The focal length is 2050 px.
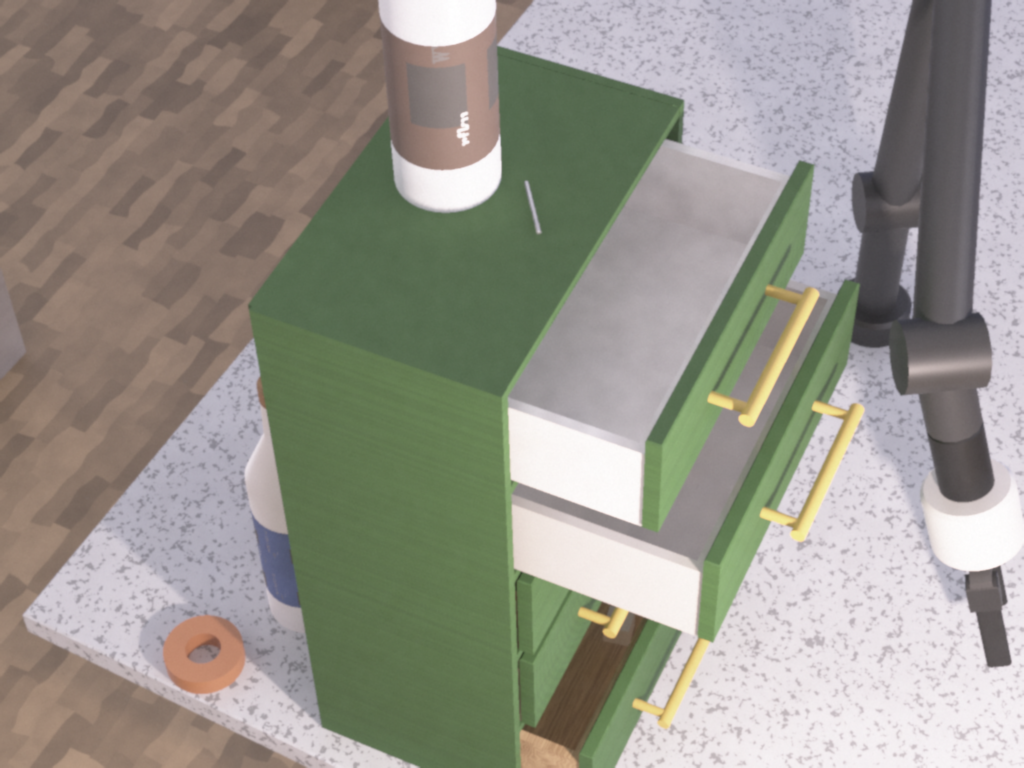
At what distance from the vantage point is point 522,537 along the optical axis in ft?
4.78

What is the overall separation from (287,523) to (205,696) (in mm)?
317

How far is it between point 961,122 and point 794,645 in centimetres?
52.5

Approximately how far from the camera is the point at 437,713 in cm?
166.8

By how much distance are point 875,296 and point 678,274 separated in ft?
1.77

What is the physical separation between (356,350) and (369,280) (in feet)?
0.20

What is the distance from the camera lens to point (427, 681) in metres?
1.64

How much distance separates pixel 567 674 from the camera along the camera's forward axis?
179.6 cm

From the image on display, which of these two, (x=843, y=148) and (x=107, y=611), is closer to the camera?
(x=107, y=611)

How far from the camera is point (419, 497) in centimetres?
144.8

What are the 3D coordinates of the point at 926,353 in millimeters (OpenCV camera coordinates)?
(303, -22, 1497)

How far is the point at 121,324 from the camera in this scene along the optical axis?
3073 millimetres

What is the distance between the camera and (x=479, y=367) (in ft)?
4.39

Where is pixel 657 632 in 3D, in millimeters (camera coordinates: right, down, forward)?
(122, 209, 1720)

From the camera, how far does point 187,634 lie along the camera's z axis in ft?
5.98

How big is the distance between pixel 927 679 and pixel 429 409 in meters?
0.65

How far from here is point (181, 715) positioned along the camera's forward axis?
2.63 meters

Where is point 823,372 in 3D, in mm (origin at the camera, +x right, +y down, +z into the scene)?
(230, -9, 1514)

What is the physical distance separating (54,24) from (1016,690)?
91.02 inches

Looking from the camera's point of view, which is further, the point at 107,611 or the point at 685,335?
the point at 107,611

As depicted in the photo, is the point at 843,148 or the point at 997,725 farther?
the point at 843,148

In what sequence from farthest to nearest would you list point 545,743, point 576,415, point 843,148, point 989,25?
point 843,148
point 545,743
point 989,25
point 576,415

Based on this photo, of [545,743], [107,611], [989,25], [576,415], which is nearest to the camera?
[576,415]
